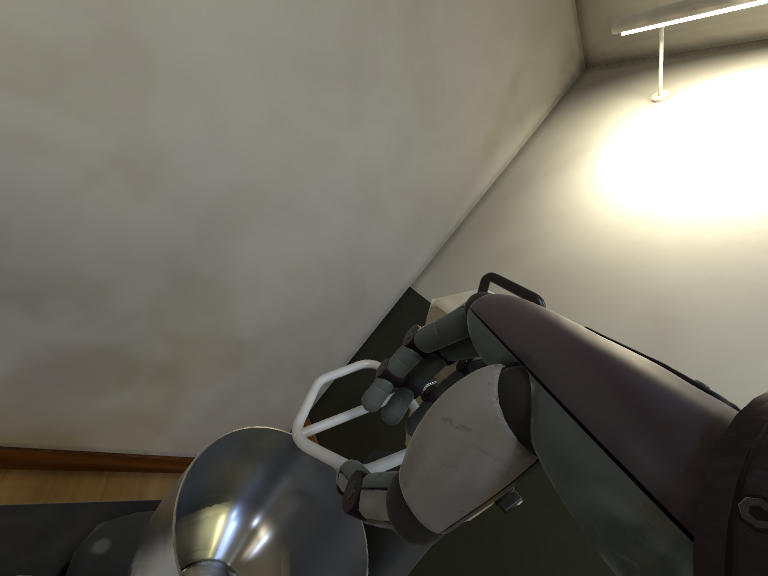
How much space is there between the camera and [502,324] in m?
0.094

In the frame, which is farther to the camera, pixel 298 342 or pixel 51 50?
pixel 298 342

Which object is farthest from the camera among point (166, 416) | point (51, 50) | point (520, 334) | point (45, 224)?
point (166, 416)

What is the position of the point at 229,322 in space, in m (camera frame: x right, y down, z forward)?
(-0.573, 0.128, 1.042)

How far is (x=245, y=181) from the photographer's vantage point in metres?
0.873

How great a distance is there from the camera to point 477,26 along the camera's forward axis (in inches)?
39.96

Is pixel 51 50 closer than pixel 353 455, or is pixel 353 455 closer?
pixel 51 50

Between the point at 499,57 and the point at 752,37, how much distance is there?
79.3 centimetres

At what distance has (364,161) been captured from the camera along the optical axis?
3.371ft

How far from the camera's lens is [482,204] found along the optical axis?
1.363 m

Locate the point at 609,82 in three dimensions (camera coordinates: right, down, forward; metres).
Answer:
(0.984, -0.897, 1.226)

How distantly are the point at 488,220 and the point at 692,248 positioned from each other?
666 millimetres

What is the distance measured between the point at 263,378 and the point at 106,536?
973mm

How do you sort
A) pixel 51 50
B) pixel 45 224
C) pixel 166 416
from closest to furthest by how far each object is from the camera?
pixel 51 50
pixel 45 224
pixel 166 416

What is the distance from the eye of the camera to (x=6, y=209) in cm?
66.2

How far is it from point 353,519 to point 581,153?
4.715 feet

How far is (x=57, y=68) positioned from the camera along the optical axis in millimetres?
611

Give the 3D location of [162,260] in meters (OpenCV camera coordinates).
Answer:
(-0.676, -0.084, 0.857)

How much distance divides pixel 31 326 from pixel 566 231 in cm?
169.9

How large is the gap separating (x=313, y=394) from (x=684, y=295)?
1006mm

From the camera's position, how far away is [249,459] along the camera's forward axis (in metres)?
0.351

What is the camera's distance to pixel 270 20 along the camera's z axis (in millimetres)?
743

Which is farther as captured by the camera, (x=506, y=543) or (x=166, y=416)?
(x=166, y=416)
